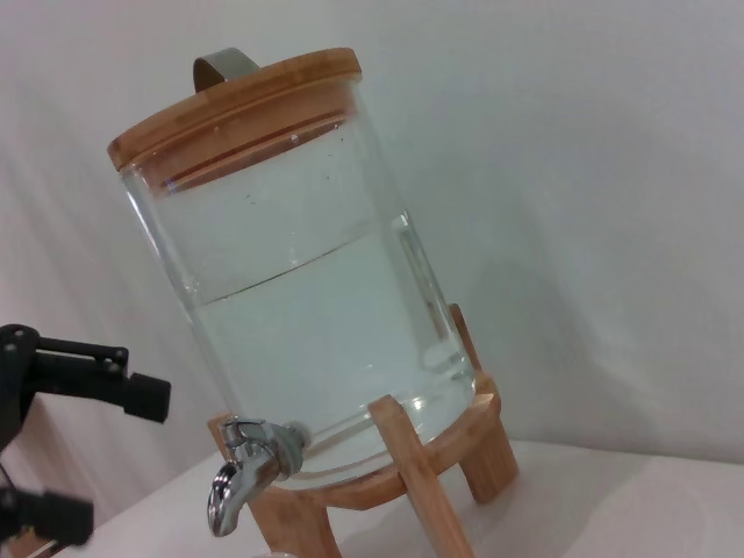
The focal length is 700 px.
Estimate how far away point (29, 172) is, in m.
1.197
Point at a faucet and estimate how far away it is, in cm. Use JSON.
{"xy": [264, 450], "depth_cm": 40.2}
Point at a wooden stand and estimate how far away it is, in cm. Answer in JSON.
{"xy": [291, 516], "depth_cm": 49.4}
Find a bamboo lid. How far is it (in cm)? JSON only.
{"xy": [241, 121], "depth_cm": 37.0}
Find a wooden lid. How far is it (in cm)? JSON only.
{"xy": [207, 109], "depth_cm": 36.4}
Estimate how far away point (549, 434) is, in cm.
59.6
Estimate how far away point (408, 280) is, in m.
0.408
